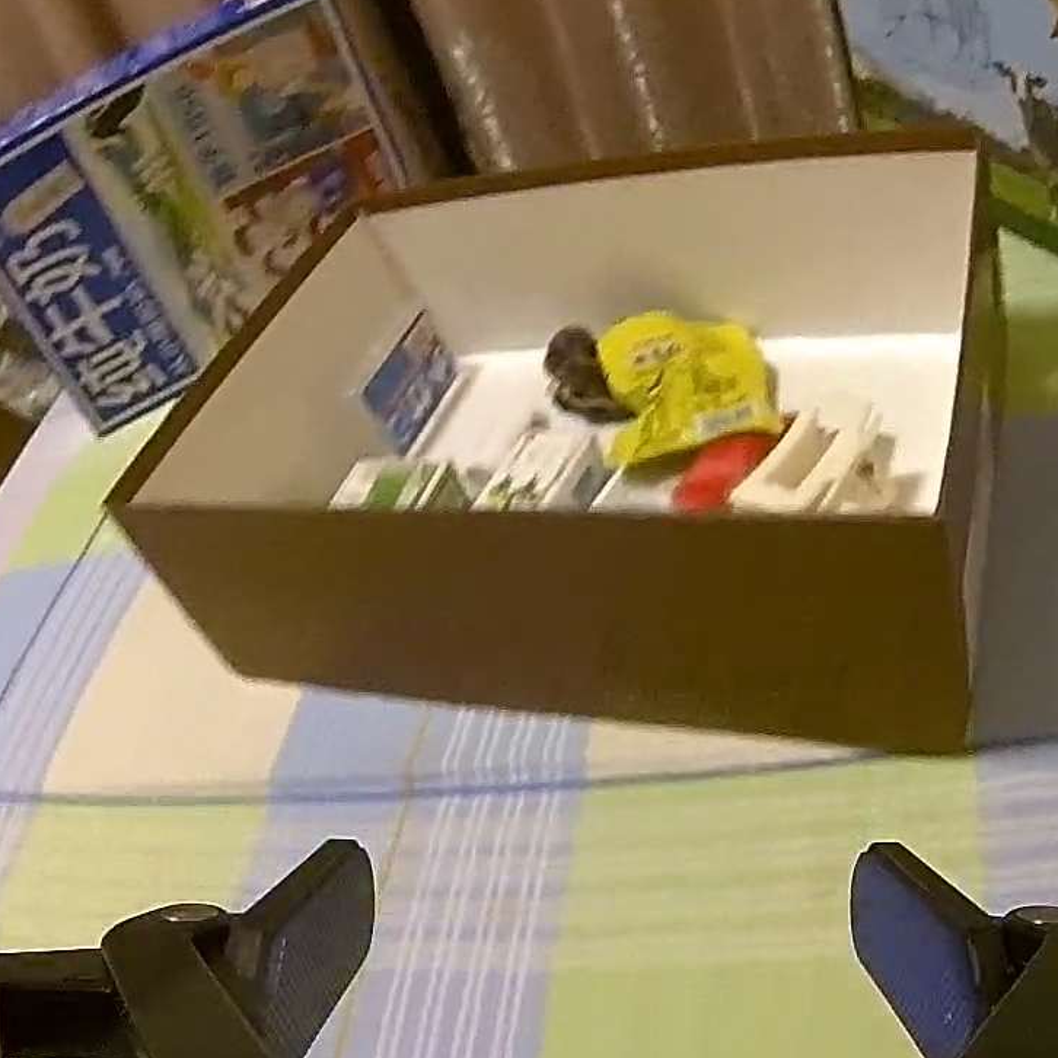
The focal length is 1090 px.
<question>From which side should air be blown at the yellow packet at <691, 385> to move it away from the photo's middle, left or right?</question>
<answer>left</answer>
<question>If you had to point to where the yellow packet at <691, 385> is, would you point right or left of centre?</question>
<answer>right</answer>
